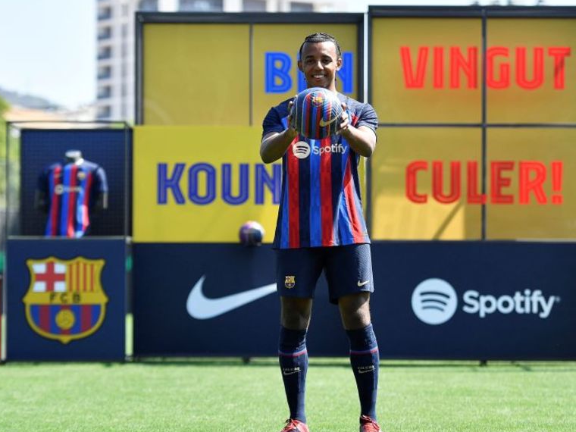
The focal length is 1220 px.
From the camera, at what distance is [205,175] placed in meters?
11.2

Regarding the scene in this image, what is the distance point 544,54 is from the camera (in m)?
11.3

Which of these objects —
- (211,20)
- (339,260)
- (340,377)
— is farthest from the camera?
(211,20)

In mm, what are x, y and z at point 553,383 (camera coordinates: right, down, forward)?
(1990, 1259, 9128)

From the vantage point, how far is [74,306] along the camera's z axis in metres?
11.1

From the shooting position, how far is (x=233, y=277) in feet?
36.5

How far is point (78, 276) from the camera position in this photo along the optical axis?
11.1 m

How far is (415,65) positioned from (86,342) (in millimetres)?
3939

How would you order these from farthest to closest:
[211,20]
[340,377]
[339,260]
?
1. [211,20]
2. [340,377]
3. [339,260]

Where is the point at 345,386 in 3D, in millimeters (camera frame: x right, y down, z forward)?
(422, 1243, 8907)

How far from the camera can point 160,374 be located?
1006 cm

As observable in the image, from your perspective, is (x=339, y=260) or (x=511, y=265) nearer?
(x=339, y=260)

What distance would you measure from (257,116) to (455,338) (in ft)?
9.15

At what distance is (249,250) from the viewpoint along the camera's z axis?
36.5 feet

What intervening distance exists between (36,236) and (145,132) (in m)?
2.15

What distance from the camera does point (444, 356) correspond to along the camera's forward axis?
10961mm

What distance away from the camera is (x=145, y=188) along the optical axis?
1125 cm

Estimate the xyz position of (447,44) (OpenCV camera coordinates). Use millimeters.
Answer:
(1482, -1595, 11326)

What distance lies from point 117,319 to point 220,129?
1.95 m

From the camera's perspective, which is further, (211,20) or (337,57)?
(211,20)

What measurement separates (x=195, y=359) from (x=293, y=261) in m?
5.78

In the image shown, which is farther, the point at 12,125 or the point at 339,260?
the point at 12,125

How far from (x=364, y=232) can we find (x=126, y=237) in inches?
218
